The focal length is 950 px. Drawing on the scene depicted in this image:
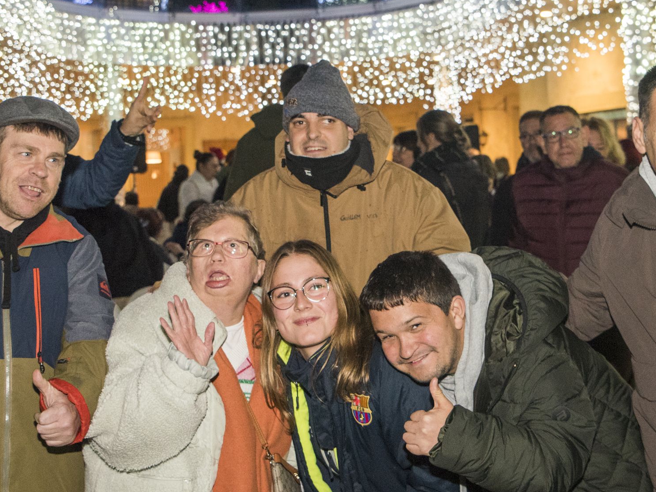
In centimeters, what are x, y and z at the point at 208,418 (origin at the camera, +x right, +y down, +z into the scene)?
(-32, 47, 266)

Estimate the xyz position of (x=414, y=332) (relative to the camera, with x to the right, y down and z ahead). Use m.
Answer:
(0.23, 0.22, 2.45)

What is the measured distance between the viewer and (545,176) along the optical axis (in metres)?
5.25

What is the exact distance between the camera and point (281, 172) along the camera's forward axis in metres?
3.33

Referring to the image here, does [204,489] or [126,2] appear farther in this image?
[126,2]

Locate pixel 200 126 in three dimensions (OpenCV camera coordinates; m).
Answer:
(-3.55, -3.37, 26.76)

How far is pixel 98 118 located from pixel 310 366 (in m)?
22.0

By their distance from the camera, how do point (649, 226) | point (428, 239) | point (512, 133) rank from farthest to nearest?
point (512, 133) → point (428, 239) → point (649, 226)

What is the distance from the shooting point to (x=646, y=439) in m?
2.52

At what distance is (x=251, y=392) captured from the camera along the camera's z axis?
279 centimetres

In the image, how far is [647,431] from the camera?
2507mm

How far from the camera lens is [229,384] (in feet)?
8.88

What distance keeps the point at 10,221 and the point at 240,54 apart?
20.4 meters

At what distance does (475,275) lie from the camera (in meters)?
2.59

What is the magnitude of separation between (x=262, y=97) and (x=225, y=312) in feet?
71.0

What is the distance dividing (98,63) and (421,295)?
65.2 ft

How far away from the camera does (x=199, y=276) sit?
275 centimetres

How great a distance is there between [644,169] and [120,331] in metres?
1.47

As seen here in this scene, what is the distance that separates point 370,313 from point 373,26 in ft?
62.4

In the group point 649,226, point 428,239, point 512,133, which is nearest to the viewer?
point 649,226

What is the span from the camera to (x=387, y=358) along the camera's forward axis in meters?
2.58

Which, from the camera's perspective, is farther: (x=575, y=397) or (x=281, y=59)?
(x=281, y=59)

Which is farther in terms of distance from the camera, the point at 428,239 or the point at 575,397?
the point at 428,239
